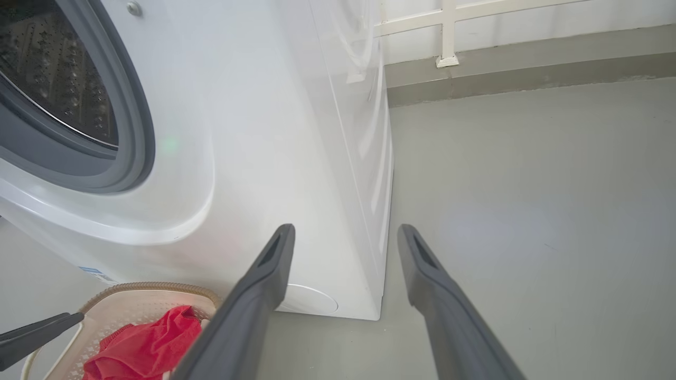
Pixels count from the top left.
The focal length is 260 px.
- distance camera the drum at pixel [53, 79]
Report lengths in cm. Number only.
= 35.6
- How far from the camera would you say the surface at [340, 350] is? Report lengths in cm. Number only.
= 36.2
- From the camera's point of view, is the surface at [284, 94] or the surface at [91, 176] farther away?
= surface at [91, 176]
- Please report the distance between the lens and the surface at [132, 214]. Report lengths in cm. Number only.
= 30.7
